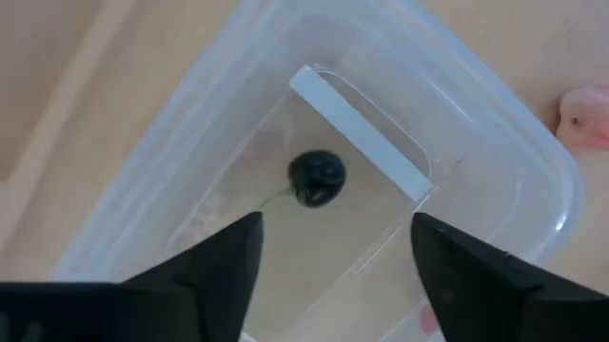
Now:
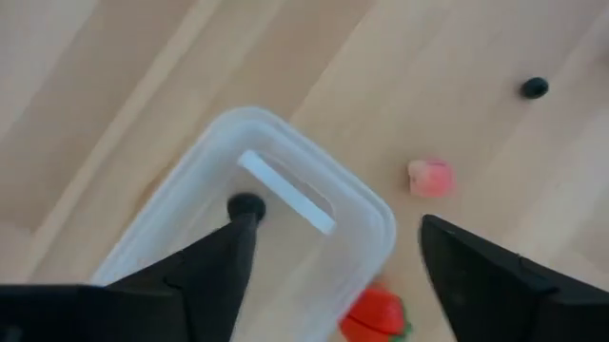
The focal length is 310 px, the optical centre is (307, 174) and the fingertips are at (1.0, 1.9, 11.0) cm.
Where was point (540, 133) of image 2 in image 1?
out of view
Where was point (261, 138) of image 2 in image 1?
[330, 40]
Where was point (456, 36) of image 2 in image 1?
out of view
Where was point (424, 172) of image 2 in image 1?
[604, 108]
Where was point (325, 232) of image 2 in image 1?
[416, 198]
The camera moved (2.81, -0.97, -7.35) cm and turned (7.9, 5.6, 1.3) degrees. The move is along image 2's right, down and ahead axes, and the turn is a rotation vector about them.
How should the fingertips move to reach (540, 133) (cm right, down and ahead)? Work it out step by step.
Match in image 1: out of view, so can't triangulate
Estimated depth ≈ 23.6 cm
Right of the camera ≈ 18.0 cm
Down from the camera ≈ -3.2 cm
Offset = (right, down, depth) − fingertips = (18.0, -3.2, 23.6) − (1.0, 1.9, 11.0) = (17.0, -5.1, 12.6) cm
Between the fingers? no
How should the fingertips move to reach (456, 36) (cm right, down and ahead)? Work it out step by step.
Match in image 1: out of view, so can't triangulate
Estimated depth ≈ 22.1 cm
Right of the camera ≈ 10.8 cm
Down from the camera ≈ -10.0 cm
Offset = (right, down, depth) − fingertips = (10.8, -10.0, 22.1) − (1.0, 1.9, 11.0) = (9.8, -11.9, 11.1) cm
Between the fingers? no
